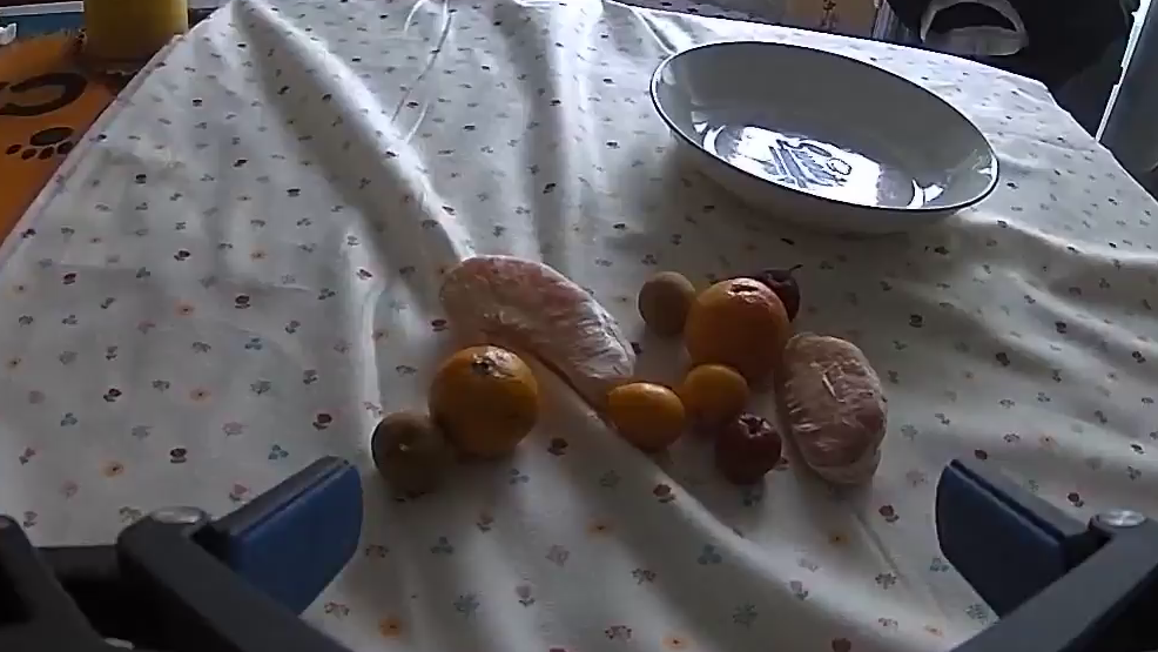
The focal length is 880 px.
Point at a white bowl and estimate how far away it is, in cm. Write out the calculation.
Location: (822, 138)
Edges: (653, 102), (998, 178)
Span in pixels = √((998 − 653)² + (178 − 102)²) = 353 px
Physical span ≈ 20.1 cm
Distance from the camera = focal length × physical span ÷ span in pixels = 880 × 20.1 ÷ 353 = 50.1 cm
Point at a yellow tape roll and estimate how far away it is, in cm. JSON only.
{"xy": [130, 5], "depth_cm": 50.6}
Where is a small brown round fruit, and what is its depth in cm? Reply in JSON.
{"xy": [411, 456], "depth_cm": 27.5}
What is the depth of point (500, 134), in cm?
49.1
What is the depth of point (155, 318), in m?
0.325
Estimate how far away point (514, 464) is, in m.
0.302
